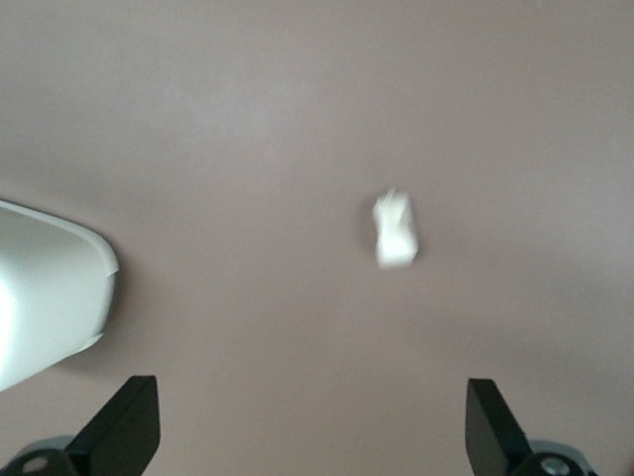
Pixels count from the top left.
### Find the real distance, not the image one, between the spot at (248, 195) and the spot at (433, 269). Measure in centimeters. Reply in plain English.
Measured point to point, the spot at (248, 195) and the spot at (433, 269) are 20.6 cm apart.

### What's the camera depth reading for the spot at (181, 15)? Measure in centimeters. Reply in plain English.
The spot at (181, 15) appears at a camera distance of 53.6 cm.

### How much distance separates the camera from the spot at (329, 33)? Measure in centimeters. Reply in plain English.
The scene depth at the spot at (329, 33) is 51.8 cm.

